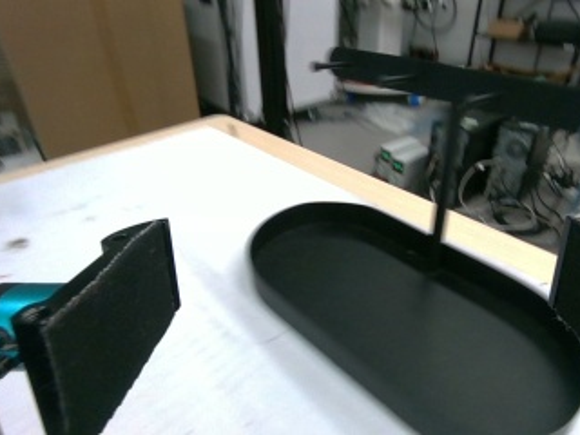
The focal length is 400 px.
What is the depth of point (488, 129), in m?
1.65
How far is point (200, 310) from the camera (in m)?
0.34
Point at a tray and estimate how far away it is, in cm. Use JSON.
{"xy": [452, 341], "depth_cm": 31.2}
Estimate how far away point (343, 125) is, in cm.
271.2
